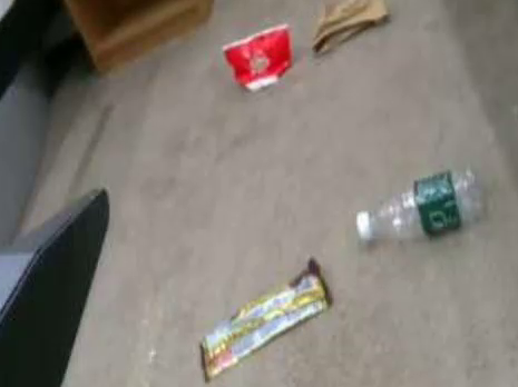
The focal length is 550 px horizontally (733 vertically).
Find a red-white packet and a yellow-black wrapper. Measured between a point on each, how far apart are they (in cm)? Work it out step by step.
Red-white packet: pixel (259, 55), depth ≈ 130.5 cm
Yellow-black wrapper: pixel (266, 317), depth ≈ 82.2 cm
Offset in the image plane ≈ 34.5 cm
Depth offset = 130.5 - 82.2 = 48.3 cm
Distance = √(offset in the image plane² + depth offset²) = √(34.5² + 48.3²) = 59.4 cm
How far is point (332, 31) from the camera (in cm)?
127.2
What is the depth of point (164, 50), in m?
1.741
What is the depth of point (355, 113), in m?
1.074
